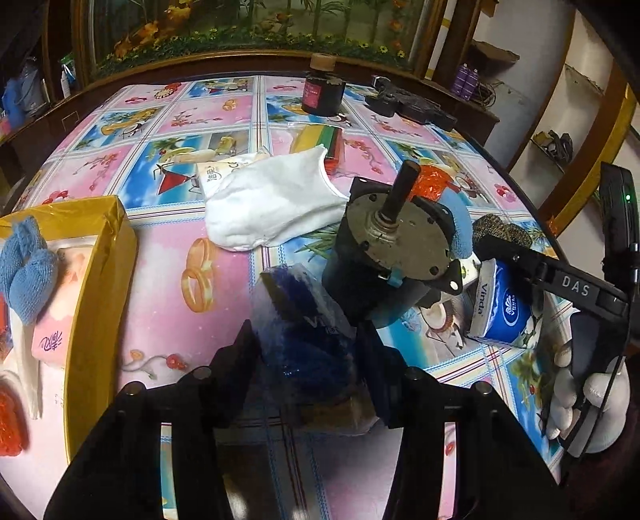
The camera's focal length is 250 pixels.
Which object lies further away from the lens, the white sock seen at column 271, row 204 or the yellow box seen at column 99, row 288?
The white sock
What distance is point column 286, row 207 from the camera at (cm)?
14.4 centimetres
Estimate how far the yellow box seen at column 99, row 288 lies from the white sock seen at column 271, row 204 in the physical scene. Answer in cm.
10.9 centimetres
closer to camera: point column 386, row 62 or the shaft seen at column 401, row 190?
The shaft seen at column 401, row 190
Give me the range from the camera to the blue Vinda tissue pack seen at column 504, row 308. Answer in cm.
12.0 centimetres
